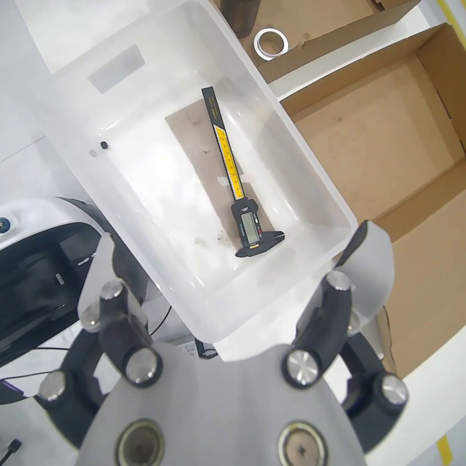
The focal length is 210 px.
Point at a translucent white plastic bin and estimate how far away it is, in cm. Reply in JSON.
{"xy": [143, 182], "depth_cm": 28.3}
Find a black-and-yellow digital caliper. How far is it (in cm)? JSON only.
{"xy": [257, 242], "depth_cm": 28.3}
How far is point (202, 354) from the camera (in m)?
0.987
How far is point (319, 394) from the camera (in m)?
0.052
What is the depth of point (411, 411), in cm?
34.0
